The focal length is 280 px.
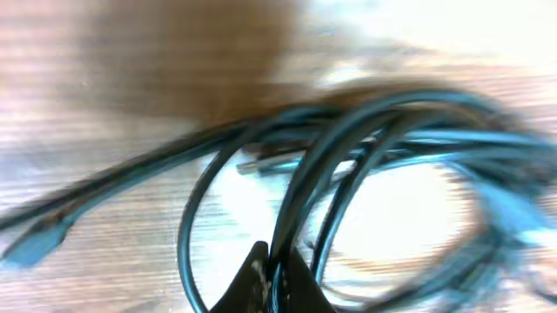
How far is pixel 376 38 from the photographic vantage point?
0.087 m

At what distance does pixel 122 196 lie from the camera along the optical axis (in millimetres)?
111

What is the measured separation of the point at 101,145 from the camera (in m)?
0.100

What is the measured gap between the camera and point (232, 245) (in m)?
0.127

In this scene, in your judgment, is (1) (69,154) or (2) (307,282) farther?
(1) (69,154)

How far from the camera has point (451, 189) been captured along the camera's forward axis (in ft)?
0.386

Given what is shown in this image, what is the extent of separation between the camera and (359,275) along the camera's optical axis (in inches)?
5.61

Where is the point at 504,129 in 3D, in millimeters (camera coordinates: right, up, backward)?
(84, 10, -104)

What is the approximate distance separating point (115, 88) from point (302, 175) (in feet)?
0.223

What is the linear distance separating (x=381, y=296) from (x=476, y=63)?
0.122 meters

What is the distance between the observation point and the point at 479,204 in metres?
0.122

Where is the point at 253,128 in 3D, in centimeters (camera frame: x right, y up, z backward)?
(-0.9, 1.0, -9.8)

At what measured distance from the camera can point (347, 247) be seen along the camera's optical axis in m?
0.132

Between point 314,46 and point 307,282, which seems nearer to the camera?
point 307,282

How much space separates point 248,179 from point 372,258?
0.249ft

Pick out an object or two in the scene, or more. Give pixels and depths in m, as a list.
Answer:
- coil [318,161]: 0.098 m

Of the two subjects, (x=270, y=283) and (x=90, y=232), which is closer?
(x=270, y=283)

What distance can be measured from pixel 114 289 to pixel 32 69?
0.106 m
